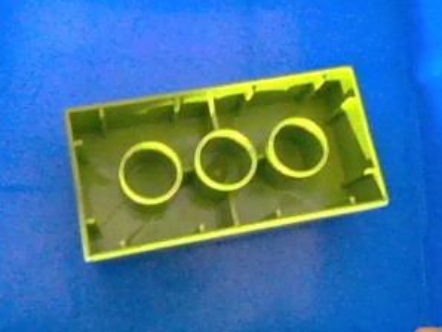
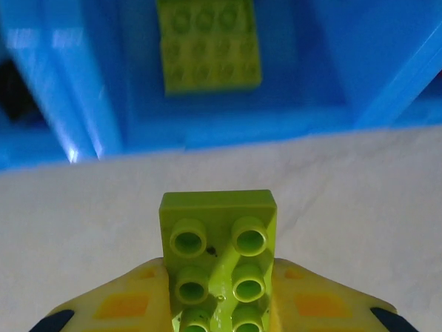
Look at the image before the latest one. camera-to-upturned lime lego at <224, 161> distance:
0.13 meters.
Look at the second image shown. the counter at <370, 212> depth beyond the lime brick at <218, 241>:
0.15 meters.
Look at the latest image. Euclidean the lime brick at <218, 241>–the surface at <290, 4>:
0.20 meters.
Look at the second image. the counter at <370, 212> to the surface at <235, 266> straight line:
0.19 meters.
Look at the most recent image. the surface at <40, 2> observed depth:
0.08 meters.
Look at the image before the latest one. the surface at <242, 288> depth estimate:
0.14 meters.
